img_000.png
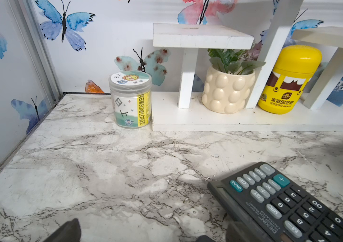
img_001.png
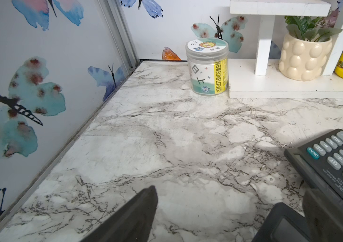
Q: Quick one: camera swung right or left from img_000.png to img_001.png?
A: left
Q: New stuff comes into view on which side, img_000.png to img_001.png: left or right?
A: left
